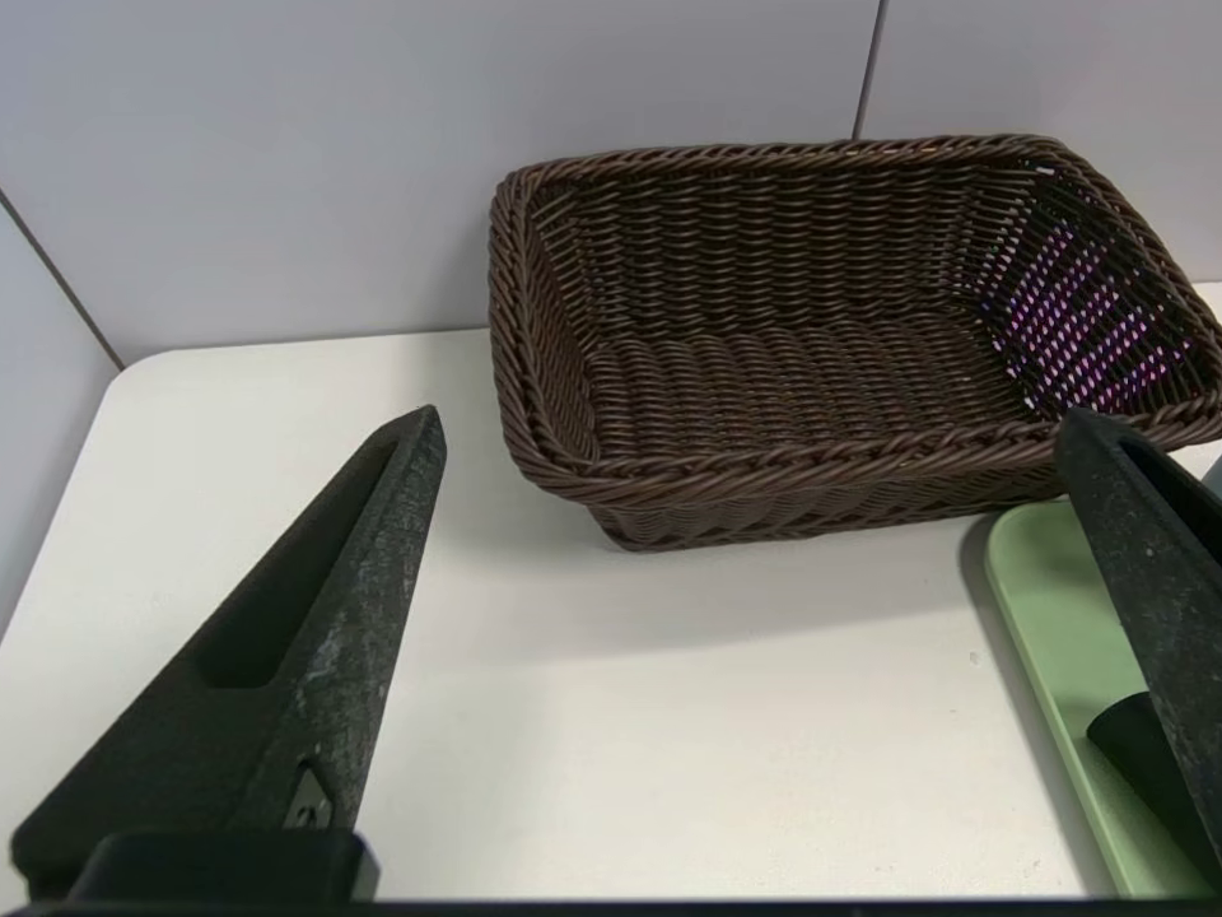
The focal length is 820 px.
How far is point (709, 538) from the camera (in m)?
0.367
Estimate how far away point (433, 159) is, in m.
0.389
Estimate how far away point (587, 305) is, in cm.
43.1
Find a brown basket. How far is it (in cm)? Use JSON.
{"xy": [836, 331], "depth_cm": 46.1}
